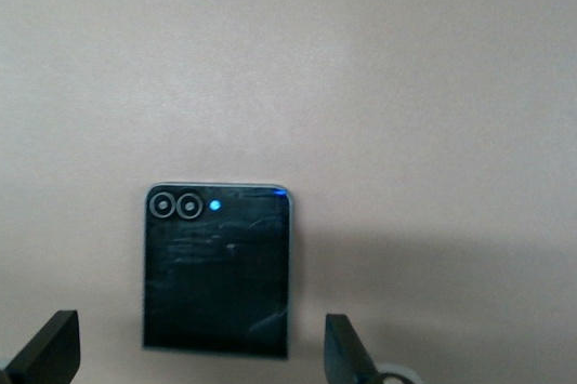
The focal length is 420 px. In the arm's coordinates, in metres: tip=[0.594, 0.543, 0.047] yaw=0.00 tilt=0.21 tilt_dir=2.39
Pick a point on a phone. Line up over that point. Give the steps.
Phone: pixel (217, 245)
Going straight down, the gripper lands at: (222, 297)
Gap right in the picture: about -0.003 m
Gap up in the picture: about 0.026 m
Picture right, in the arm's axes = (cos(yaw), sin(yaw)) = (cos(0.00), sin(0.00)) = (1.000, 0.000)
Picture up, in the arm's axes = (-sin(yaw), cos(yaw)) = (0.000, 1.000)
Move = gap right * picture right + gap up * picture up = -0.003 * (1.000, 0.000) + 0.026 * (0.000, 1.000) = (-0.003, 0.026) m
New position = tip + move = (0.594, 0.543) + (-0.003, 0.026) = (0.591, 0.569) m
Length of the move = sqrt((-0.003)^2 + 0.026^2) = 0.026 m
Lined up before moving (within 0.02 m)? 0.026 >= 0.02, so no
